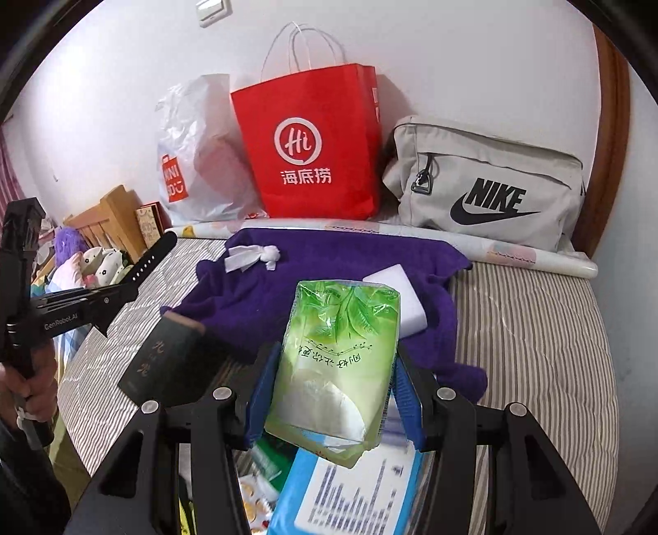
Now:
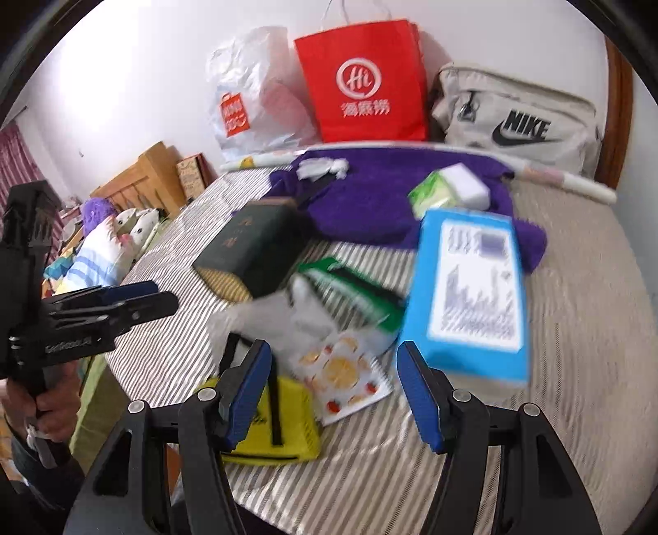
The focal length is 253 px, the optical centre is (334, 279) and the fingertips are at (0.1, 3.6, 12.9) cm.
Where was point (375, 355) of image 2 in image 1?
[268, 501]
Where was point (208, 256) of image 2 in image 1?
[128, 380]
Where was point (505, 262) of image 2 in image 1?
[405, 450]
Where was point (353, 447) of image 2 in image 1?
out of view
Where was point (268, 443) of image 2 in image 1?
out of view
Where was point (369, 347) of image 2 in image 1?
[264, 495]
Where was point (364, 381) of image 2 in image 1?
[261, 519]
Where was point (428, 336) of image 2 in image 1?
[294, 525]
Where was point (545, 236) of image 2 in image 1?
[485, 373]
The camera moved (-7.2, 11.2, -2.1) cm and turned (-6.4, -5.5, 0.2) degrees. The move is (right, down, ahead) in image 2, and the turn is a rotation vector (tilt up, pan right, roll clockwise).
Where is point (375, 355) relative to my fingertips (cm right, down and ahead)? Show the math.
Same point in image 1: (268, 501)
Lens distortion: too large to triangulate
Depth by eye ≈ 19.9 cm
Right of the camera ≈ 3.4 cm
Down from the camera ≈ 6.2 cm
Offset = (right, down, depth) − fingertips = (3.4, 6.2, 19.9) − (0.1, 3.6, 12.9) = (3.3, 2.6, 7.0) cm
Between the fingers? no
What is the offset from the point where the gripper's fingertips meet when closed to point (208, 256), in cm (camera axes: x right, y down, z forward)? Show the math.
Same point in image 1: (128, 380)
Lens distortion: too large to triangulate
Depth by eye ≈ 24.3 cm
Right of the camera ≈ -13.2 cm
Down from the camera ≈ -2.4 cm
Offset = (right, down, depth) − fingertips = (-13.2, -2.4, 24.3) − (0.1, 3.6, 12.9) = (-13.3, -6.0, 11.4) cm
Between the fingers? no
